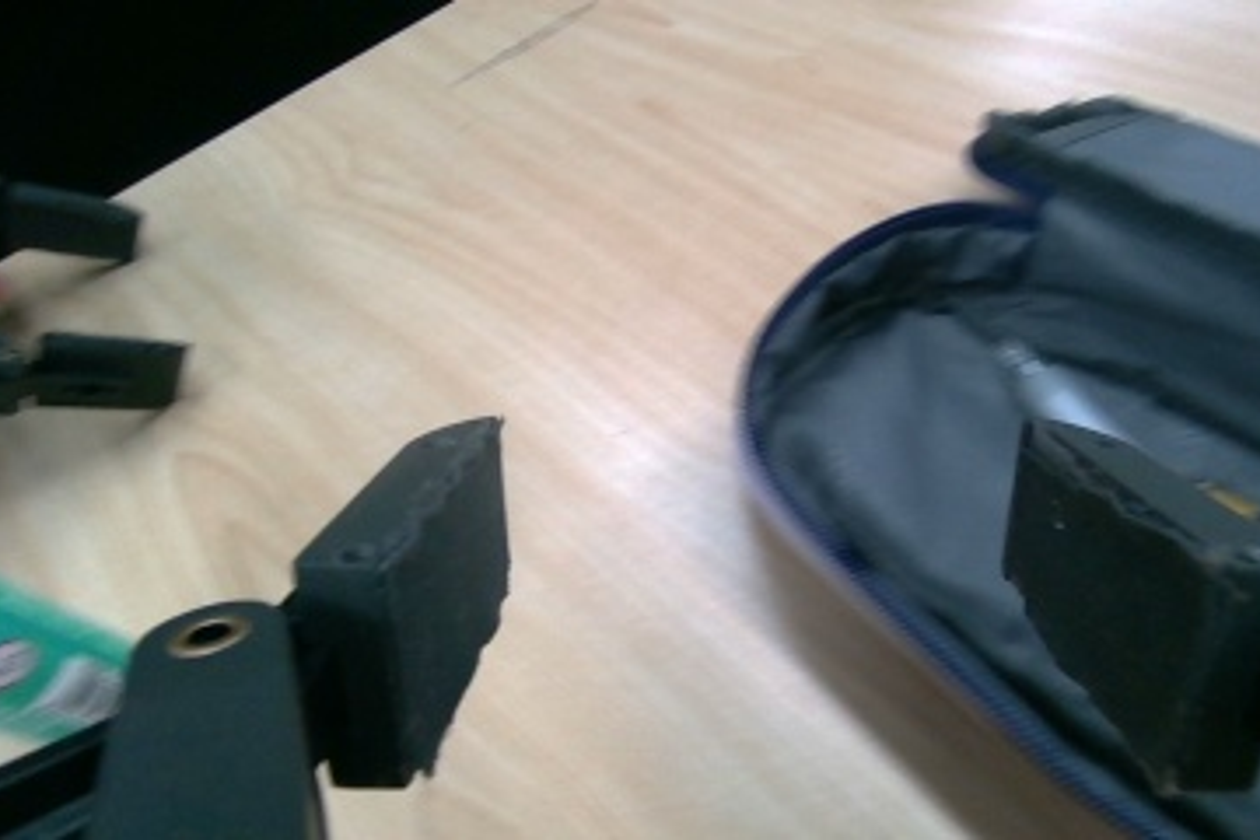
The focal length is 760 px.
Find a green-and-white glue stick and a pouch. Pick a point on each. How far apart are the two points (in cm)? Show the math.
Green-and-white glue stick: at (40, 663), depth ≈ 15.1 cm
Pouch: at (1195, 271), depth ≈ 18.7 cm
Offset across the image ≈ 26.8 cm
Depth offset = 18.7 - 15.1 = 3.6 cm
Straight-line distance = √(offset across the image² + depth offset²) = √(26.8² + 3.6²) = 27.0 cm
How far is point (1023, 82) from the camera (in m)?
0.299
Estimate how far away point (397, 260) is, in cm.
29.0
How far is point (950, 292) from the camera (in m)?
0.225
